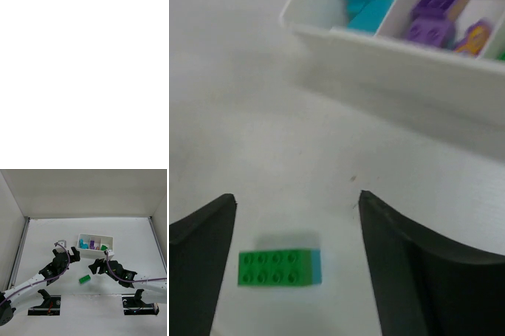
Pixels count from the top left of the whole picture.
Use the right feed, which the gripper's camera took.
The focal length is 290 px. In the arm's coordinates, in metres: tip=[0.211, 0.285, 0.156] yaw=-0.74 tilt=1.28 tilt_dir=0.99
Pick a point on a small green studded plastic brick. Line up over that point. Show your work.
Small green studded plastic brick: pixel (279, 268)
Where the gripper would land: (372, 230)
Gap right in the picture: about -0.074 m
Gap up in the picture: about -0.032 m
Picture right, in the arm's axes = (cos(yaw), sin(yaw)) = (cos(-0.74), sin(-0.74)) = (0.738, -0.674)
Picture up, in the arm's axes = (-sin(yaw), cos(yaw)) = (0.674, 0.738)
Move = gap right * picture right + gap up * picture up = -0.074 * (0.738, -0.674) + (-0.032) * (0.674, 0.738) = (-0.076, 0.026) m
Target = tip + move = (0.211, 0.285) + (-0.076, 0.026) = (0.135, 0.311) m
Distance to move = sqrt((-0.076)^2 + 0.026^2) = 0.080 m
Lined up before the move (within 0.02 m)? 0.080 >= 0.02, so no
